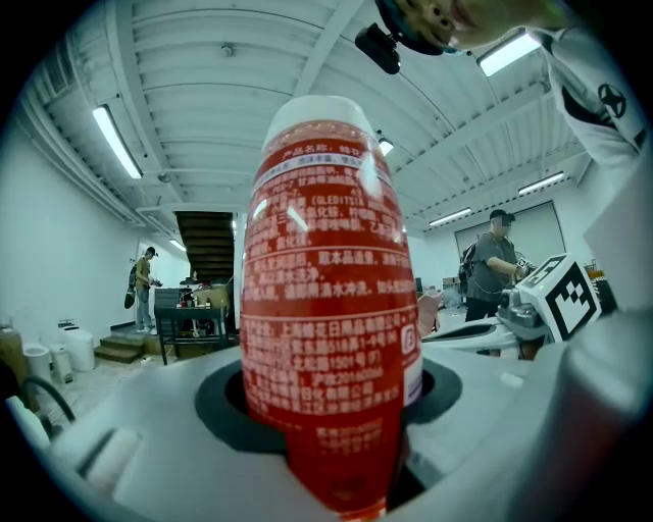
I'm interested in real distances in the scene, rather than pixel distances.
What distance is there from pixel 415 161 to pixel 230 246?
13.728ft

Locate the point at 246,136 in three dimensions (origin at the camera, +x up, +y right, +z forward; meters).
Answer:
(1.516, -0.973, 1.411)

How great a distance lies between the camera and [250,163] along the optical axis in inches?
73.52

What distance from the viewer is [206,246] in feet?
10.485

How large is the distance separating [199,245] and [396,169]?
14.467ft

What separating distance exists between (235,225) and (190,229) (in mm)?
1058

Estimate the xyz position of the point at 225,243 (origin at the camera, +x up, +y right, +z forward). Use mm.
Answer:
(456, -2435, 3289)

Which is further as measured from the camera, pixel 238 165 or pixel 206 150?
pixel 238 165

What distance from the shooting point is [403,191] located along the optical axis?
2818mm

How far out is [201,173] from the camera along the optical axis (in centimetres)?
180.3

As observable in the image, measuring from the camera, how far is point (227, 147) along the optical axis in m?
1.491

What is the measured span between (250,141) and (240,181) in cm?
88.2

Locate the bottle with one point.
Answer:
[329, 297]

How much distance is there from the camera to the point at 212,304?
6.841 feet

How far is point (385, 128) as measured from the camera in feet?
4.786

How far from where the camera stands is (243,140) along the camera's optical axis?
1.457m

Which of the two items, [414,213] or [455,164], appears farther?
[414,213]
